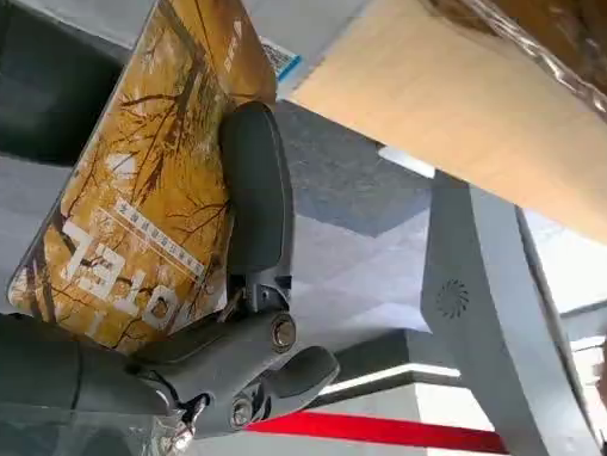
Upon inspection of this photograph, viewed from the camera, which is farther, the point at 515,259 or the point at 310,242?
the point at 310,242

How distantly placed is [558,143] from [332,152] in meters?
1.286

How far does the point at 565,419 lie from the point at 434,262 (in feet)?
1.446

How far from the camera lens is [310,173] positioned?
5.534 ft

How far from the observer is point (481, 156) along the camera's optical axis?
32.7 centimetres

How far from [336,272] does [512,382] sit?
4.384 feet

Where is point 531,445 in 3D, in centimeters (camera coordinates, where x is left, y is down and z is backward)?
(-44.7, 43.3, -107.3)

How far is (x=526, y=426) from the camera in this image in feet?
3.577

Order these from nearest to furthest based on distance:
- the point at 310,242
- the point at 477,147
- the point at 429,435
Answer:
the point at 477,147, the point at 429,435, the point at 310,242

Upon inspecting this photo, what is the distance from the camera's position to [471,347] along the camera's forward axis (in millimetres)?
1223

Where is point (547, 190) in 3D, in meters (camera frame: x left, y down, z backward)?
(-0.165, -0.026, -0.372)

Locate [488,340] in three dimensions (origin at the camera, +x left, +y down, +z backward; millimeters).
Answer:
(-405, 251, -1194)

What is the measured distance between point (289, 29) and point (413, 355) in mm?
3258

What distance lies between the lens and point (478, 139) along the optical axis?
311 millimetres

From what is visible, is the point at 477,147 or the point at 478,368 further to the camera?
the point at 478,368

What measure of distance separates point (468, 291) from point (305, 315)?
1.744m

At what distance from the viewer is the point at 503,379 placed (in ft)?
3.761

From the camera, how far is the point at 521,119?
30.1 centimetres

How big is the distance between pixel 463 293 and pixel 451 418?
2.169 meters

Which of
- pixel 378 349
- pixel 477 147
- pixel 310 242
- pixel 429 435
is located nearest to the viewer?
pixel 477 147

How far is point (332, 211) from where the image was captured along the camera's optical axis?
1915 mm

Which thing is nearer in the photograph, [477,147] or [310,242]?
[477,147]

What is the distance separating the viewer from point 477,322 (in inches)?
48.22
